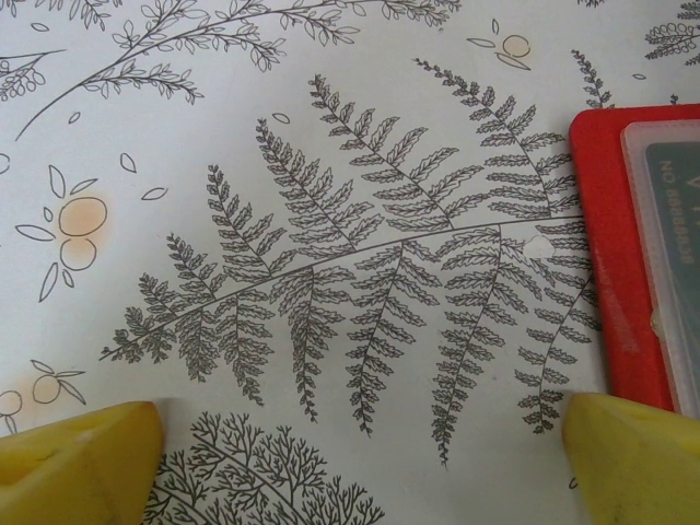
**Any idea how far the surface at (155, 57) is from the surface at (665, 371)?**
15.3 centimetres

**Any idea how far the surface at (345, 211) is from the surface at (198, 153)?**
4.3 centimetres

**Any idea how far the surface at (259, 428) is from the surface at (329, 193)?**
5.9 centimetres

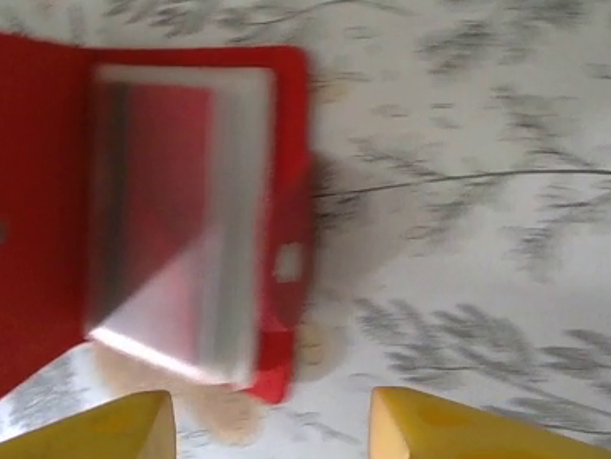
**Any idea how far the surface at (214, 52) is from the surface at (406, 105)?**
6.5 centimetres

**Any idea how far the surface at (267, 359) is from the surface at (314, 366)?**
1.4 centimetres

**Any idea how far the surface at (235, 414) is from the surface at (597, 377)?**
10.9 centimetres

